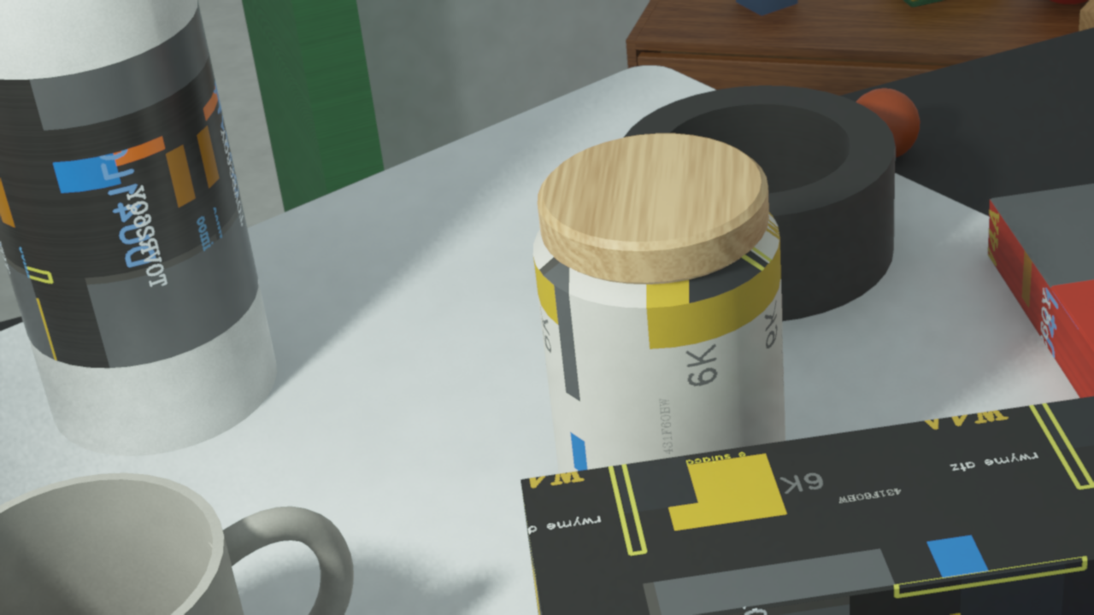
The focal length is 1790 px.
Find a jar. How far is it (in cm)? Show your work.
Pixel: (659, 301)
Opposite edges: (539, 311), (780, 283)
Size in the image = sqrt((780 - 539)^2 + (311 - 283)^2) = 243 px
True size ≈ 7.6 cm
Depth = focal length * true size / size in the image = 1790 * 7.6 / 243 = 56.0 cm
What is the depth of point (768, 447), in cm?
51.9
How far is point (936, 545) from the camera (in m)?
0.477
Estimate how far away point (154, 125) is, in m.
0.604
